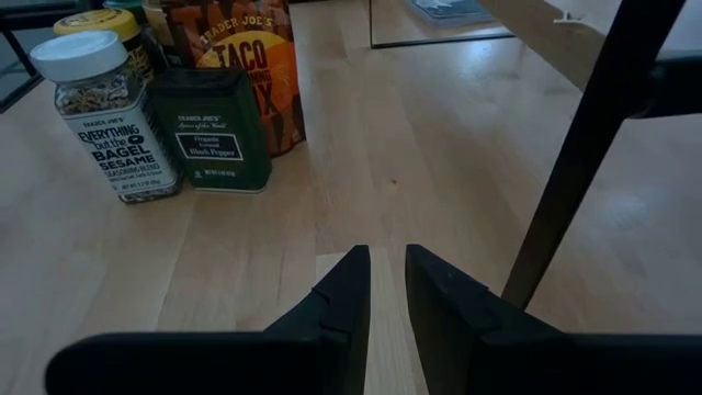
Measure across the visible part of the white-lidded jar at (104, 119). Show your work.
Real size ≈ 4.8 cm
Edge pixels: (76, 135), (146, 98)
Size in pixels = √((146 − 76)² + (135 − 98)²) = 79 px
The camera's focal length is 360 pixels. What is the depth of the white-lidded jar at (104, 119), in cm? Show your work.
Depth = focal length × real size / size in pixels = 360 × 4.8 / 79 = 21.9 cm
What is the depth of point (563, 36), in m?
0.08
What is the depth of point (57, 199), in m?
0.27
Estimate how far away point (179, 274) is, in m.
0.21
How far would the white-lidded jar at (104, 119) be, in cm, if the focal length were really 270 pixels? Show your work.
Depth = focal length × real size / size in pixels = 270 × 4.8 / 79 = 16.4 cm
